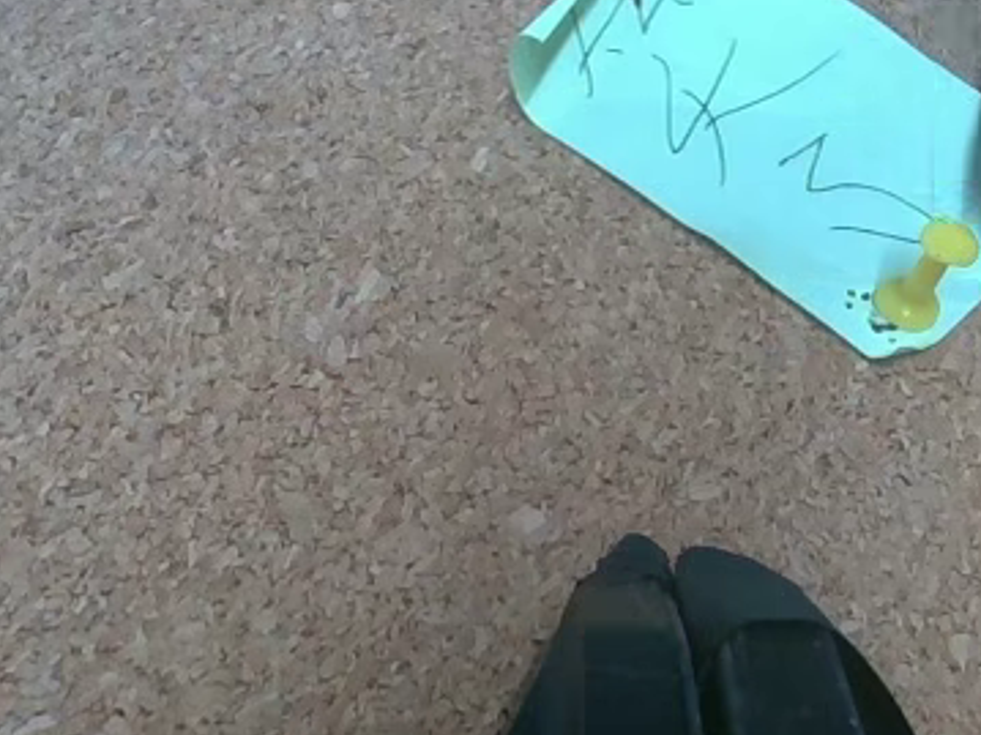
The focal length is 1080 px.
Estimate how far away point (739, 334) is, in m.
0.12
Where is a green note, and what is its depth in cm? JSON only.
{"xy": [698, 64], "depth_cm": 15.0}
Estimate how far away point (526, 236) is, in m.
0.13
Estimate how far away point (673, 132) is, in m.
0.14
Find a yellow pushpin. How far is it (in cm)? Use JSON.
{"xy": [903, 301], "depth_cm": 12.9}
